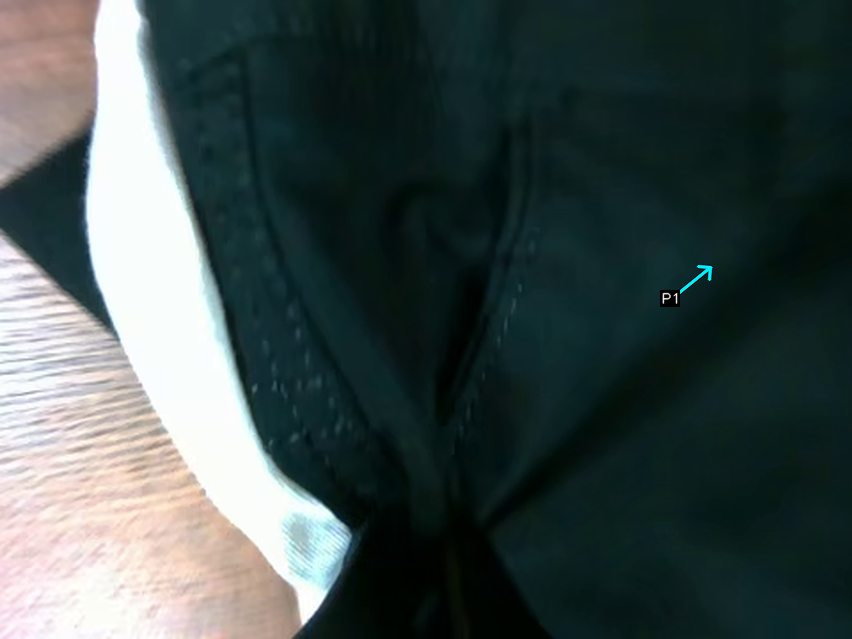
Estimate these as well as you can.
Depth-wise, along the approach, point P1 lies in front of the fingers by 64 mm.
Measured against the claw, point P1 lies right.
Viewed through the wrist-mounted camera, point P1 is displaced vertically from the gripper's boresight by 23 mm up.
